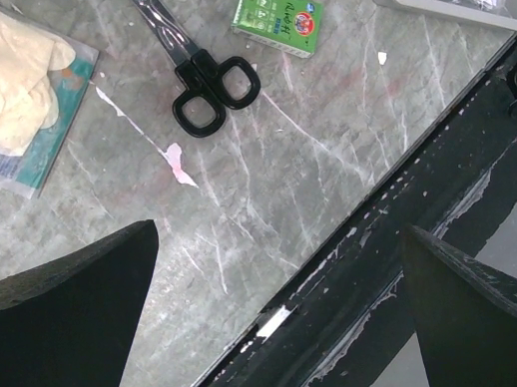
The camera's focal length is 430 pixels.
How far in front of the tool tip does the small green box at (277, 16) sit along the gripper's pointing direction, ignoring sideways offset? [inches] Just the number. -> 7.1
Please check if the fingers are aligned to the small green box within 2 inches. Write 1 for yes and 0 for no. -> 1
